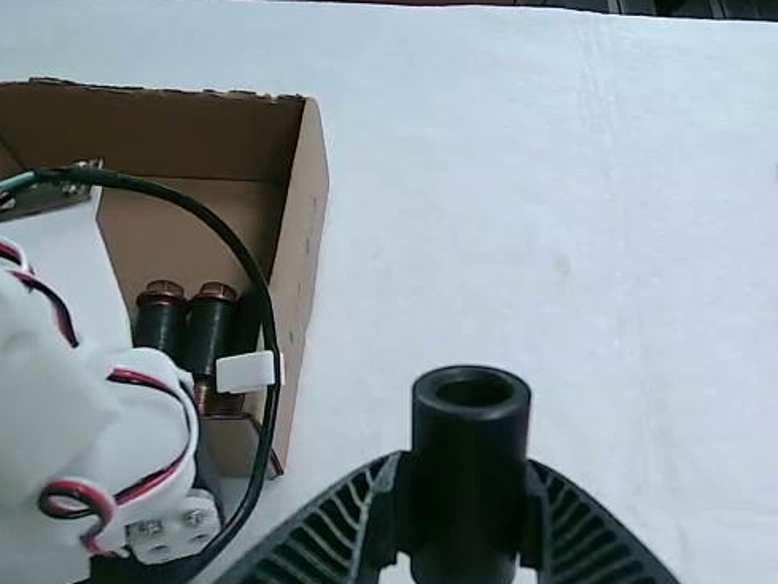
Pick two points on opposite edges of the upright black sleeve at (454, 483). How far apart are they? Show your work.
Physical size ≈ 2.2 cm
Opposite edges: (409, 482), (527, 487)
Size in the image = √((527 − 409)² + (487 − 482)²) = 118 px
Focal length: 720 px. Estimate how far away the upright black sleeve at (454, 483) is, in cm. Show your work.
Depth = focal length × physical size / size in the image = 720 × 2.2 / 118 = 13.4 cm
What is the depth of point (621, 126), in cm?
40.5
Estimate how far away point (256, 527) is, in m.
0.27
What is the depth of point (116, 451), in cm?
15.8
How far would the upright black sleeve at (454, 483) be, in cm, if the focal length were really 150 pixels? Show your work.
Depth = focal length × physical size / size in the image = 150 × 2.2 / 118 = 2.8 cm
